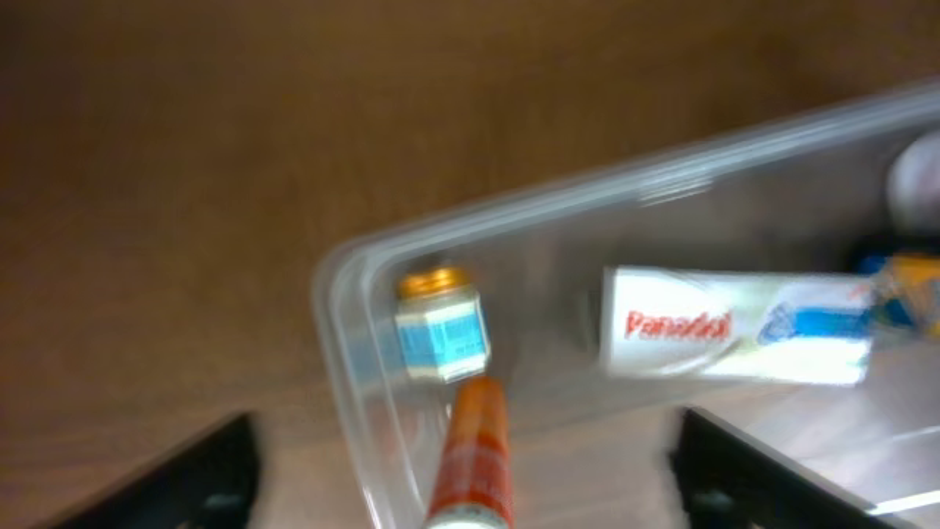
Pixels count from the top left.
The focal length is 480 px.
For a straight-on approach to the orange tube at [472, 500], what lateral and vertical repositioning does the gripper need first, in mm? Digits only. Use signs: + is left and up.
(-1, -49)
Can you tell me the distance from the gripper's fingers to the small bottle at [438, 318], in mm? Digits only.
123
What is the forward (approach-axis) distance from the jaw tips to the orange tube at [472, 500], in mm? Digits only.
23
